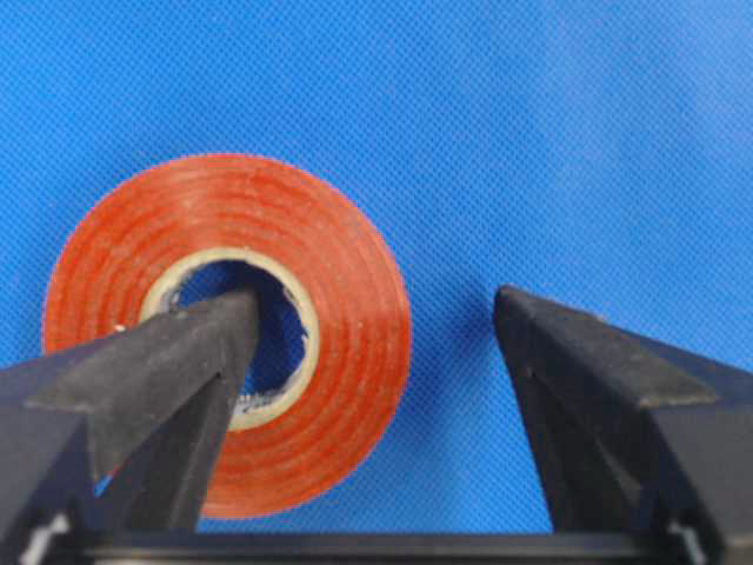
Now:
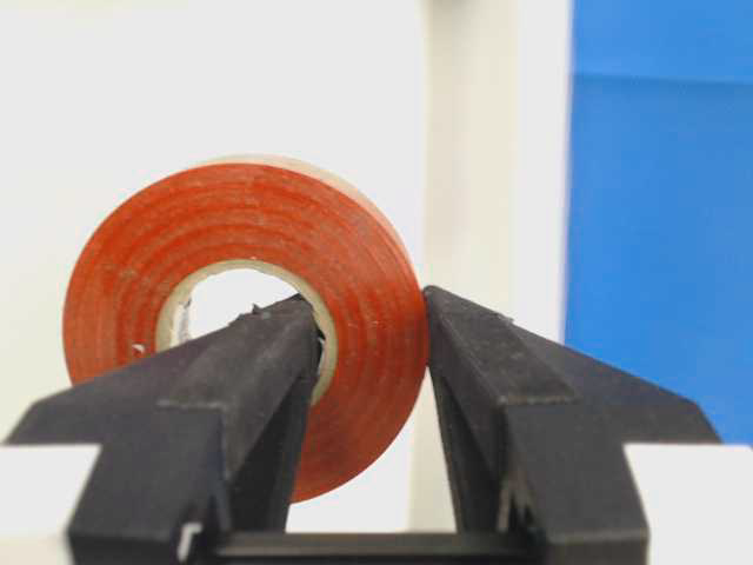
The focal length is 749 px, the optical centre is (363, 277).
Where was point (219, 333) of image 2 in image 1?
on the gripper
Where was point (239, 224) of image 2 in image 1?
moved
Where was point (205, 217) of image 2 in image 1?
moved
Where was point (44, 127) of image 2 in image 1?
out of view
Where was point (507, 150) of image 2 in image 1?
out of view
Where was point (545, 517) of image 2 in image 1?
on the gripper
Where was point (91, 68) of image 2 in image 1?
out of view
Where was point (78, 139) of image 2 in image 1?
out of view
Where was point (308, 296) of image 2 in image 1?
moved
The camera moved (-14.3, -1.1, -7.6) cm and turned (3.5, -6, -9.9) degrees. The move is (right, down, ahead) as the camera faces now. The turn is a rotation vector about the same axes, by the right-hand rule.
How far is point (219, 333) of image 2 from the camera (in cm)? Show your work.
Same point in image 1: it moves with the camera, so can't triangulate
Depth by eye ≈ 12.7 cm
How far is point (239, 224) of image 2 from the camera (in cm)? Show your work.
Same point in image 1: it moved, so can't triangulate
Depth by eye ≈ 14.1 cm
